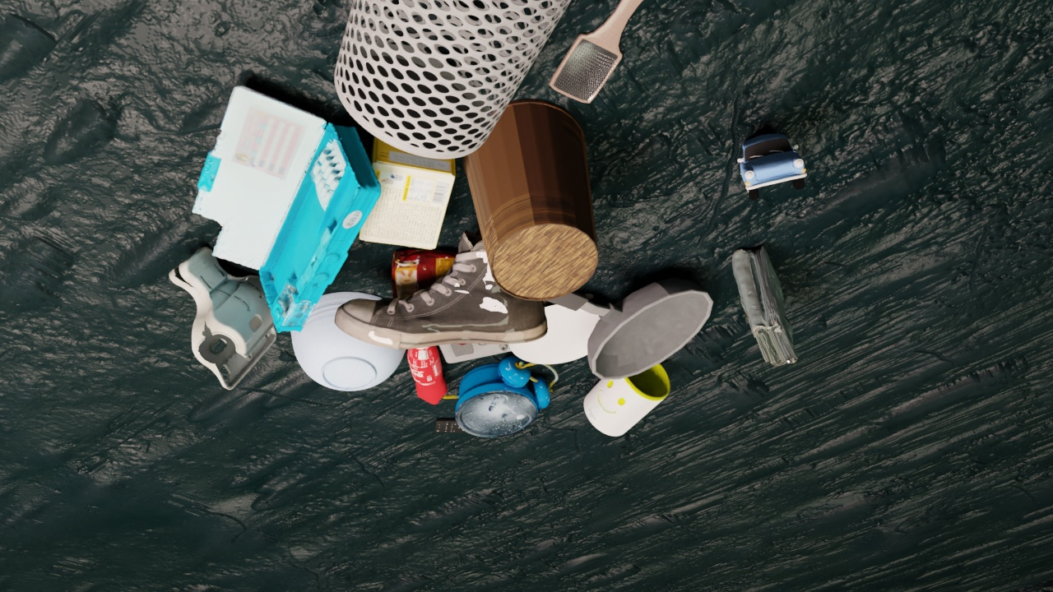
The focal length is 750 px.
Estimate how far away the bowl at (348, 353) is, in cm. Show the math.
Edges: (293, 352), (405, 352)
Actual size ≈ 14.1 cm
Size in the image = 405 − 293 = 112 px
Distance from the camera = focal length × actual size / size in the image = 750 × 14.1 / 112 = 94.4 cm
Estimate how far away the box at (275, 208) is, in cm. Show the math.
Edges: (356, 130), (278, 331)
Actual size ≈ 22.1 cm
Size in the image = √((356 − 278)² + (331 − 130)²) = 216 px
Distance from the camera = focal length × actual size / size in the image = 750 × 22.1 / 216 = 76.7 cm
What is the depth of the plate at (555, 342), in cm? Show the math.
Edges: (508, 345), (587, 345)
Actual size ≈ 10.3 cm
Size in the image = 587 − 508 = 79 px
Distance from the camera = focal length × actual size / size in the image = 750 × 10.3 / 79 = 97.8 cm
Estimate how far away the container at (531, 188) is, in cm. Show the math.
Edges: (518, 100), (542, 301)
Actual size ≈ 19.9 cm
Size in the image = √((542 − 518)² + (301 − 100)²) = 202 px
Distance from the camera = focal length × actual size / size in the image = 750 × 19.9 / 202 = 73.9 cm
